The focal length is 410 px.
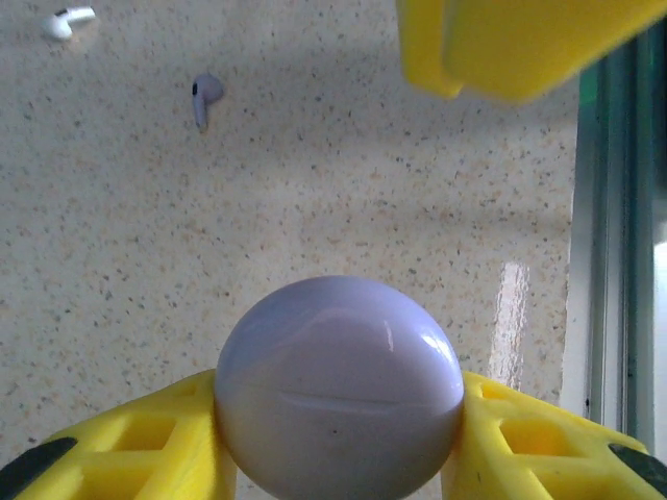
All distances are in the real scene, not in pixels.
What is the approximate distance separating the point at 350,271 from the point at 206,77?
0.144m

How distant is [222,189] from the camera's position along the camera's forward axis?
225 millimetres

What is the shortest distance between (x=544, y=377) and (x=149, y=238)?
21.1cm

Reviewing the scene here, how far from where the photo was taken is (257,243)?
0.215m

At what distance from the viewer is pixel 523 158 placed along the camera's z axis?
0.229 metres

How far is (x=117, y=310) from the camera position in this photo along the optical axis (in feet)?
0.669

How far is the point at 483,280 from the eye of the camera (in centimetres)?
20.7

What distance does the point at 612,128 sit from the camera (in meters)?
0.249

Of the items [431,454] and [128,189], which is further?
[128,189]

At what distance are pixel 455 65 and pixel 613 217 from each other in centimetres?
21.9

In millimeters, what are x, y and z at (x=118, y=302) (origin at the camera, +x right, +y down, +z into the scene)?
(-110, 27, 205)

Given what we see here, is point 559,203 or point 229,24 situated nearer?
point 559,203

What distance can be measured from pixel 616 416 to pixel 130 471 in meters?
0.220

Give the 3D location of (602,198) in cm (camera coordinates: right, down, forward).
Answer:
(15.6, -3.0, 23.3)

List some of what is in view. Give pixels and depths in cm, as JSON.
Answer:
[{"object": "lavender earbud", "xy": [206, 95], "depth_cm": 23.7}]

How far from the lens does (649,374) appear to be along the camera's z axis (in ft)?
0.635

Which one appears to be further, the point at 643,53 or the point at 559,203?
the point at 643,53

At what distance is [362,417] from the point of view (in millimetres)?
69
